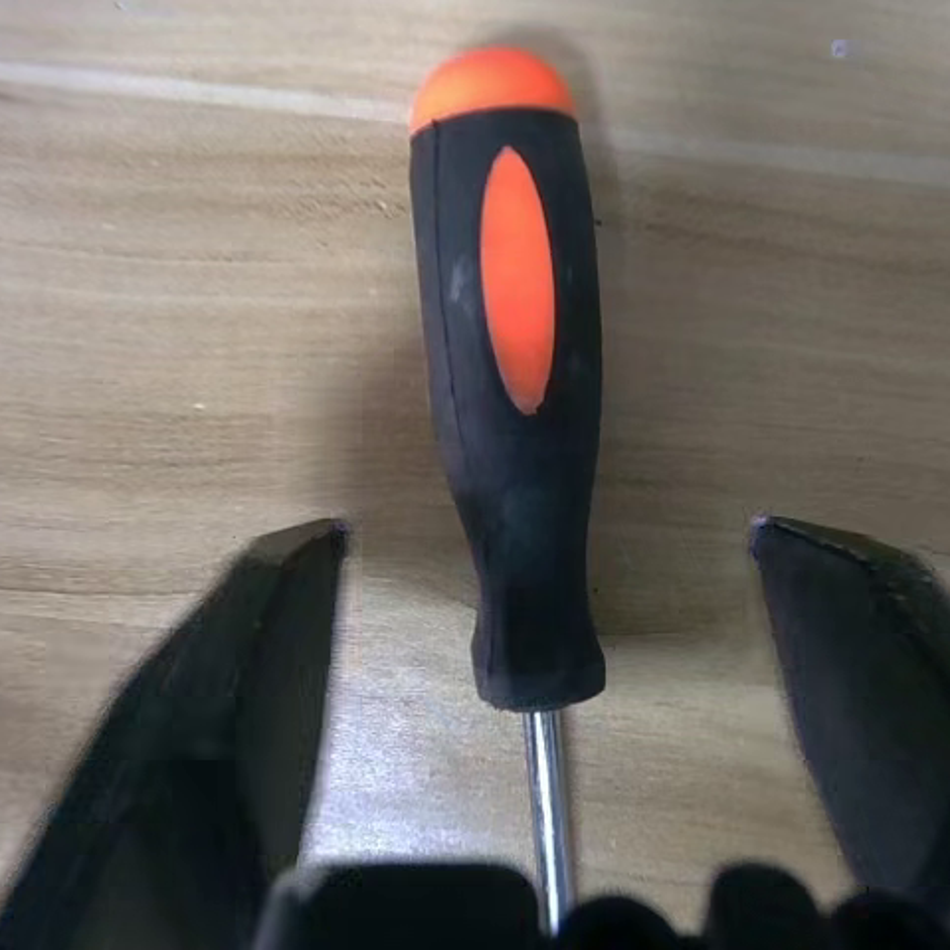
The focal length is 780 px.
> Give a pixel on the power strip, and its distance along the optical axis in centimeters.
can't see any power strip
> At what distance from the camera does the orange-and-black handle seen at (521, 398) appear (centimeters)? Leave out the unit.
10.3
